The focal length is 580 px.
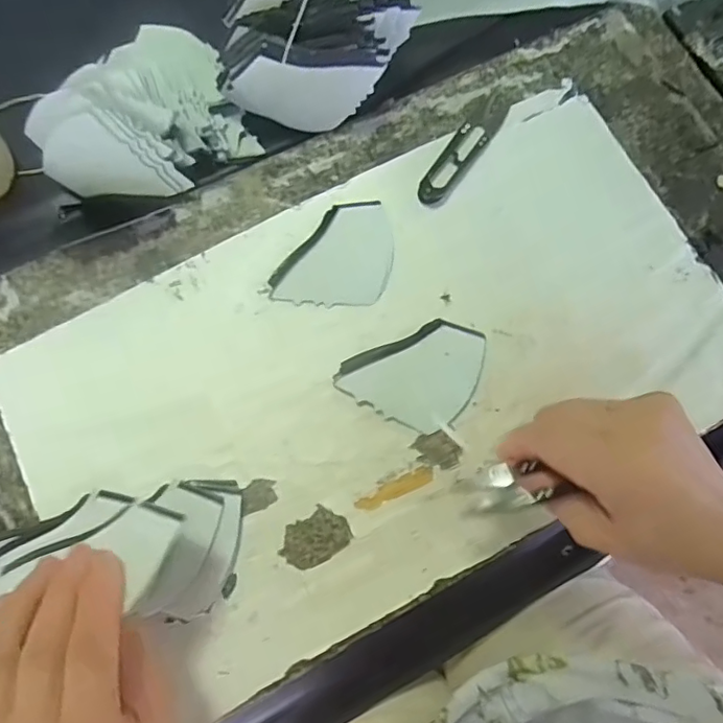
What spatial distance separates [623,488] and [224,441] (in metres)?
0.22

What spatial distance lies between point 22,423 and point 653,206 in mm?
440

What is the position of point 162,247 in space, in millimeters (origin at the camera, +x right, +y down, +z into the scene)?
(-132, -76, 389)

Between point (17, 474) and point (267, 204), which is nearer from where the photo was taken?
point (17, 474)

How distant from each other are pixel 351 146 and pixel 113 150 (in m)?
0.16

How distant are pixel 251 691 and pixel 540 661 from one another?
0.21 m

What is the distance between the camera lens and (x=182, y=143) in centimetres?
38.4

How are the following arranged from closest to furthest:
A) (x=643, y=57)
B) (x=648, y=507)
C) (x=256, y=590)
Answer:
(x=648, y=507) < (x=256, y=590) < (x=643, y=57)

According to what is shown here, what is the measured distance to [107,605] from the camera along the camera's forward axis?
252 millimetres

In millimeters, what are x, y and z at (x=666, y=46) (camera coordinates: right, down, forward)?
(232, -240, 445)

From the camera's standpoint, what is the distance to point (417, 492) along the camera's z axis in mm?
358

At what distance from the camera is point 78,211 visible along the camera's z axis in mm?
443

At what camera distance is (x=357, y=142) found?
41.4 cm

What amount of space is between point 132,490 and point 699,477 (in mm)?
301

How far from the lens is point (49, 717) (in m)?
0.23

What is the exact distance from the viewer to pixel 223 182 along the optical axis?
0.40 meters

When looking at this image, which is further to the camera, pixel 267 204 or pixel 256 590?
pixel 267 204

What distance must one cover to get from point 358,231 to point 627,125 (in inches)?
8.54

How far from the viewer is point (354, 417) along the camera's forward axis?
364mm

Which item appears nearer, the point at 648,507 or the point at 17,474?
the point at 648,507

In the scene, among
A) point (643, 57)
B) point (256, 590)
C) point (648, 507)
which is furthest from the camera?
point (643, 57)

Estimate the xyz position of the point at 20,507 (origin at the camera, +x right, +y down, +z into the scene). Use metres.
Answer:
(-0.201, 0.086, 0.344)

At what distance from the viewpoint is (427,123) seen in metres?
0.42
